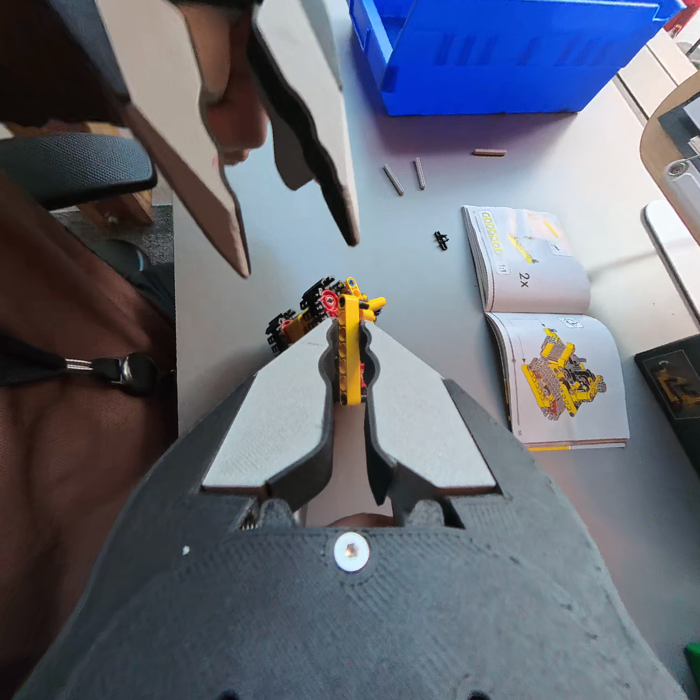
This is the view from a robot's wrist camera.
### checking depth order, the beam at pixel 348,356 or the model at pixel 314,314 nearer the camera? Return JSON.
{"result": "beam"}

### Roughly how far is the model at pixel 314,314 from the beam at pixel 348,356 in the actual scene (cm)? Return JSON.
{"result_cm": 4.2}

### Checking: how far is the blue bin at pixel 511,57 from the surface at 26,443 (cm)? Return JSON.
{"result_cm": 50.0}

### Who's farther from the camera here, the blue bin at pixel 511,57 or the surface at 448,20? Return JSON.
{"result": "blue bin at pixel 511,57"}

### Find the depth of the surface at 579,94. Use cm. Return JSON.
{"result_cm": 35.2}

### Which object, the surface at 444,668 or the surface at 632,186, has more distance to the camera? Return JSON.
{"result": "surface at 632,186"}

